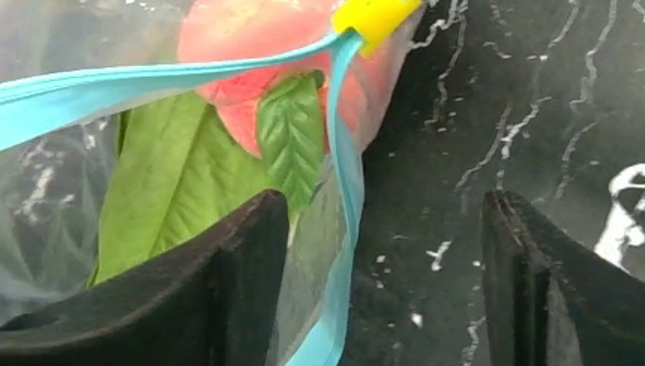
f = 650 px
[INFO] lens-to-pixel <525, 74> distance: 287 mm
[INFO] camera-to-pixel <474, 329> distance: 309 mm
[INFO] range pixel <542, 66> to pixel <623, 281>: 216 mm
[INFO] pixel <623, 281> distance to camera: 86 mm
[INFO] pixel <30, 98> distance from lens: 136 mm
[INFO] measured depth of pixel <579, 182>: 278 mm
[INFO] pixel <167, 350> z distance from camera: 83 mm
